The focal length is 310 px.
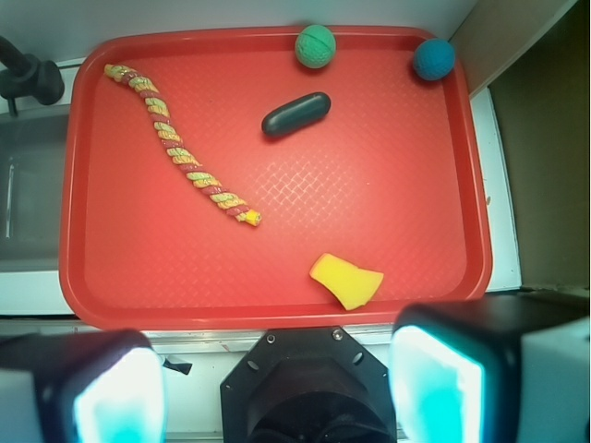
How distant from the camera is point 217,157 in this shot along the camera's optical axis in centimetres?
30.0

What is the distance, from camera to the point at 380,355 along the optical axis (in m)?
0.284

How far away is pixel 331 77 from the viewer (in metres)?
0.311

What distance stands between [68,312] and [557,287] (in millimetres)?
466

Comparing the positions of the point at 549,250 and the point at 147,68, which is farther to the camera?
the point at 147,68

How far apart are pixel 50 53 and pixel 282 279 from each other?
35.5cm

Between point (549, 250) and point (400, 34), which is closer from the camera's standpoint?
point (549, 250)

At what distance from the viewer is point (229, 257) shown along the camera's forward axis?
0.288 m

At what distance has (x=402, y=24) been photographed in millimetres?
306

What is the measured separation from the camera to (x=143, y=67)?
1.023 feet

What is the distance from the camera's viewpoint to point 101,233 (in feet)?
0.950

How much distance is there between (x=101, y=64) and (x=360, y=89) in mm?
273

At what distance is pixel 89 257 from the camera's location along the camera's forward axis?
0.941 ft

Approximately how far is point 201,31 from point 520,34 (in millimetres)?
298

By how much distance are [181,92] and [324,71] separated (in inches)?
5.90

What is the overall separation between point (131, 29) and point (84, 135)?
0.120 metres

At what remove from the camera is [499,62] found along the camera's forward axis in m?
0.265

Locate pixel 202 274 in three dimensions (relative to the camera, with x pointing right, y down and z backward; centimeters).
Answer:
(-7.3, 4.5, -28.6)

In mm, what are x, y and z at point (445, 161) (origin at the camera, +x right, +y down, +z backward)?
(167, -65, -302)

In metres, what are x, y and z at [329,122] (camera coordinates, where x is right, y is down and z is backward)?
(0.049, -0.105, -0.305)
